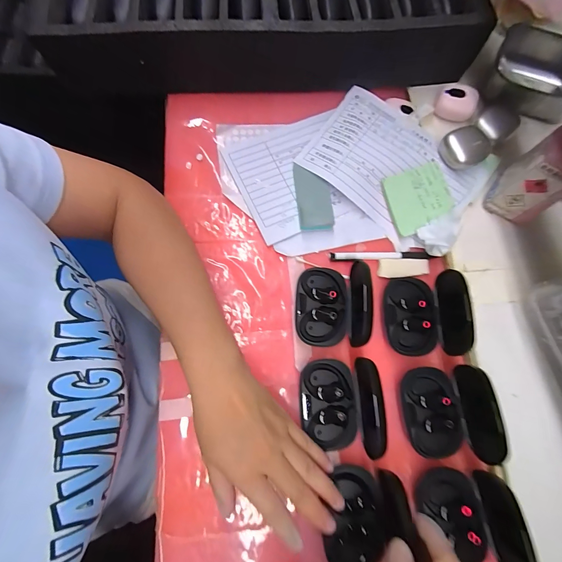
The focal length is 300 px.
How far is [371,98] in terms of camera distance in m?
0.403

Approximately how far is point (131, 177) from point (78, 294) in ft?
0.492

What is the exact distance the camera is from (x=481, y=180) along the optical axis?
381 millimetres

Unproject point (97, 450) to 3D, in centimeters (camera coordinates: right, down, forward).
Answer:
(-13.0, 12.0, 21.4)

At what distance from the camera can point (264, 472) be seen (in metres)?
0.249

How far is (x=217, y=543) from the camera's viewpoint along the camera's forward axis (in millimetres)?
292

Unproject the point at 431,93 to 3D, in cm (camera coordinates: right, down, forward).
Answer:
(22.3, -27.8, 44.7)

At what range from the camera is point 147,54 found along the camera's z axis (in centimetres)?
36.0

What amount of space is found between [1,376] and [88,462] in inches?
3.14

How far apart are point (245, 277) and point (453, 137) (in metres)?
0.307

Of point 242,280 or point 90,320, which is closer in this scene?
point 90,320

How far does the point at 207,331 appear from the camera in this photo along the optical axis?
0.276m

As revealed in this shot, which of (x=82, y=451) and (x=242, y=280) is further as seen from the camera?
(x=242, y=280)

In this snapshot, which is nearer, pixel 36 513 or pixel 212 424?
pixel 36 513

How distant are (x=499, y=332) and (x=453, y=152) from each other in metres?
0.224

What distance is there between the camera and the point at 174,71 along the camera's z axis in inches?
15.23

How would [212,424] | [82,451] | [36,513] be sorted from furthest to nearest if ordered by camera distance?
1. [212,424]
2. [82,451]
3. [36,513]

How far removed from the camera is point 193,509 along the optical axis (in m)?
0.298

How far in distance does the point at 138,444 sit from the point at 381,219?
0.394 m

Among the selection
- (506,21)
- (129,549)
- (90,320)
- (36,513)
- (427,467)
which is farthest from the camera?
(129,549)

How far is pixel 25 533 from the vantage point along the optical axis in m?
0.167

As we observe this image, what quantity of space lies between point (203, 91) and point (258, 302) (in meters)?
0.307

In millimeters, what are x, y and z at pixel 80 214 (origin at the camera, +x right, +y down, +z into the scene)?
(-181, -60, 272)
